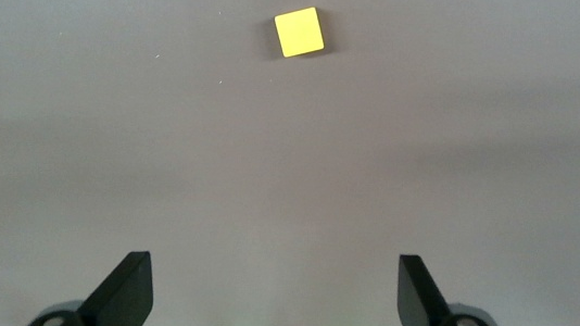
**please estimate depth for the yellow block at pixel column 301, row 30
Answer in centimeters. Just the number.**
49.9

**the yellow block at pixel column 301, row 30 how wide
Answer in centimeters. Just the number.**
5.2

